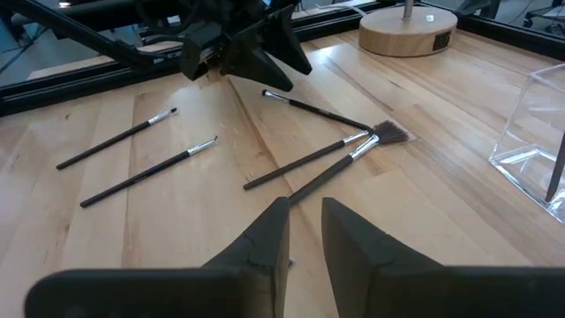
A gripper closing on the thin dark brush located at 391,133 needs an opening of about 2.7 centimeters.
